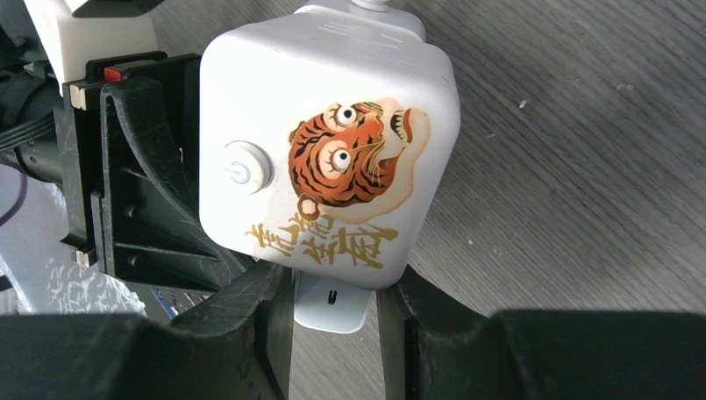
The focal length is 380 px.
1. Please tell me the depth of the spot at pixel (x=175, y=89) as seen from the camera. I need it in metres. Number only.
0.185
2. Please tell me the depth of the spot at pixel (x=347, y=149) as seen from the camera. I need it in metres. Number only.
0.082
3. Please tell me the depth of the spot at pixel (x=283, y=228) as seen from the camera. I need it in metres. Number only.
0.093
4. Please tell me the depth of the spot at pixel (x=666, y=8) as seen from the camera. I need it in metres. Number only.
0.122
